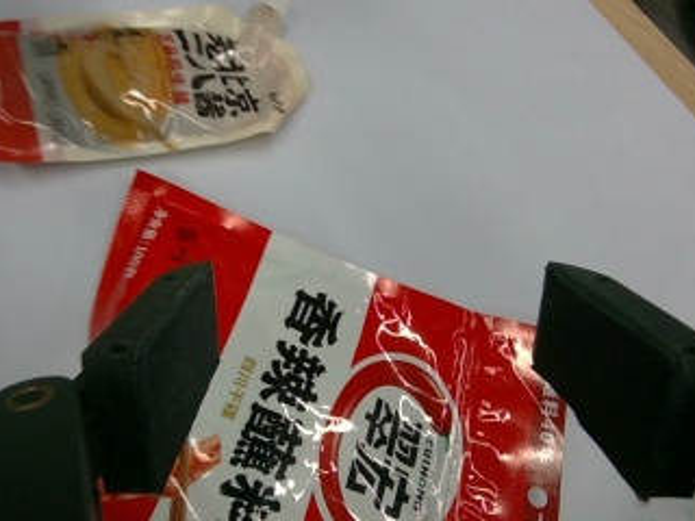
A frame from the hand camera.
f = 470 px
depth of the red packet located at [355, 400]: 21.1 cm
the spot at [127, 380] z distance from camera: 6.4 cm
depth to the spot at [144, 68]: 23.1 cm
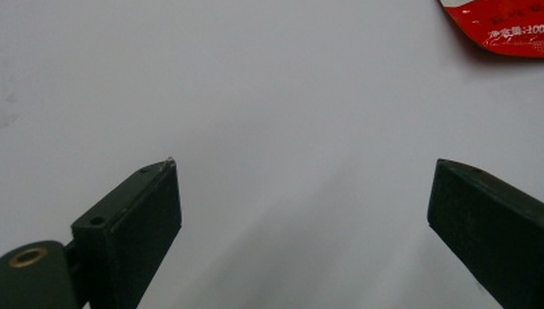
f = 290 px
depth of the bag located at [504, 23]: 18.9 cm
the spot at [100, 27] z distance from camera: 24.8 cm
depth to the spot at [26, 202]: 15.8 cm
